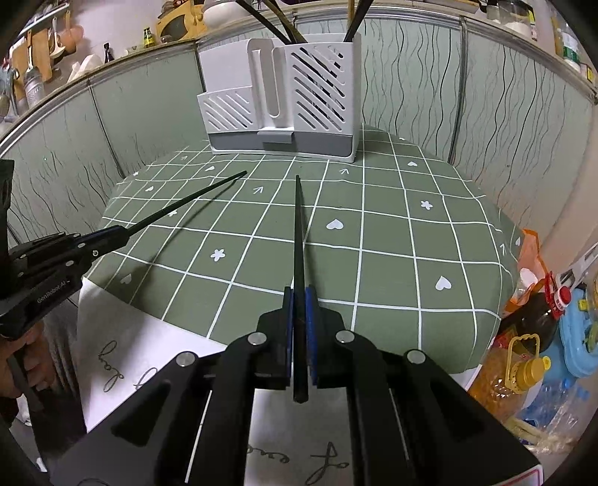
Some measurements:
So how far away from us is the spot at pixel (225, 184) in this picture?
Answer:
28.0 cm
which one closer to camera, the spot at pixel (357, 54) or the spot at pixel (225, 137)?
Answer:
the spot at pixel (357, 54)
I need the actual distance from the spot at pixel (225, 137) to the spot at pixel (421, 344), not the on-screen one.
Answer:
36.6 cm
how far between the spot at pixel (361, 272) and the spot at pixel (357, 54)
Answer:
24.7 cm
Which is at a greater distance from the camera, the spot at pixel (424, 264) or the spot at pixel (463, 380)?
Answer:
the spot at pixel (424, 264)
